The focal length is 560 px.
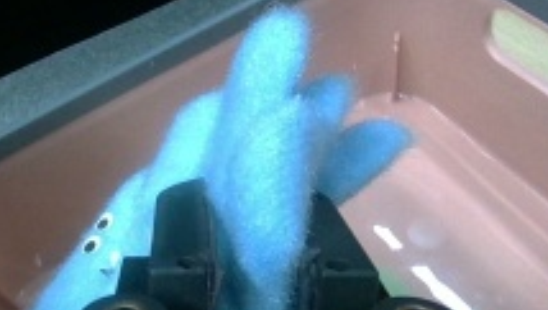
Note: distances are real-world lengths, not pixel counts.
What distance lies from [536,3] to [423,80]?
0.268 ft

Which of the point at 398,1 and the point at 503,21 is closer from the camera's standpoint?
the point at 503,21

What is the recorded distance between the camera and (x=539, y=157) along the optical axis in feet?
0.845

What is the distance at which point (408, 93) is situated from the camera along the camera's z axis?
31.1 cm

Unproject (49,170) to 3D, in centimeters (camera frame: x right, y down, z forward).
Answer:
(-10.1, 0.7, 23.9)

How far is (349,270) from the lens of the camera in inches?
3.00

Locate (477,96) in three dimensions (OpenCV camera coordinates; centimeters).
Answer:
(9.0, -2.6, 27.4)

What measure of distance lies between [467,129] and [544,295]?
0.088m

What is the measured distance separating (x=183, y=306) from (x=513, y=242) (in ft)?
0.707

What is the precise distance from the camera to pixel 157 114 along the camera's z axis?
0.252 m

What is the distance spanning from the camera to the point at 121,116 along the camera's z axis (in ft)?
0.797

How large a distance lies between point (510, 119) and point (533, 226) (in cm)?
4.7

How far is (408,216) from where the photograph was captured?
26.9cm

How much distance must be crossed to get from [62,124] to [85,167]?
0.027m

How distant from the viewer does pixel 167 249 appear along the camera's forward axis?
7.6 cm

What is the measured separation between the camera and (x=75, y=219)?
26.2 cm

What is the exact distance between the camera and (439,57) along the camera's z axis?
0.283 m

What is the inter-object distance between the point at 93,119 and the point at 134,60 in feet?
0.102

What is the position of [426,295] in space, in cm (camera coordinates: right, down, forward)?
(6.3, 6.0, 24.3)
